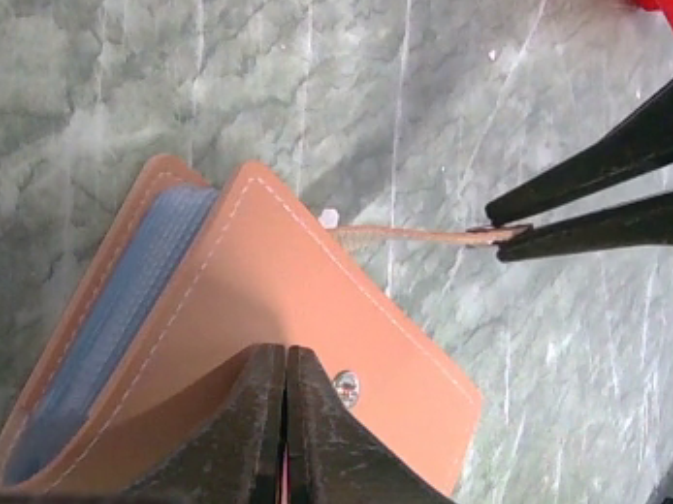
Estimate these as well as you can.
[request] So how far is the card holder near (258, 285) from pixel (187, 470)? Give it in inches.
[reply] 2.5
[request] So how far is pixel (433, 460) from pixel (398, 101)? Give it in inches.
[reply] 4.0
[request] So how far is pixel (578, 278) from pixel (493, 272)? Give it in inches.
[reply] 2.8
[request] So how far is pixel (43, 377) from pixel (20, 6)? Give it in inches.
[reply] 2.7
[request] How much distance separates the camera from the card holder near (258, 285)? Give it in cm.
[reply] 14.6
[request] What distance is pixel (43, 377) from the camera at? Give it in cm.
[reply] 13.9
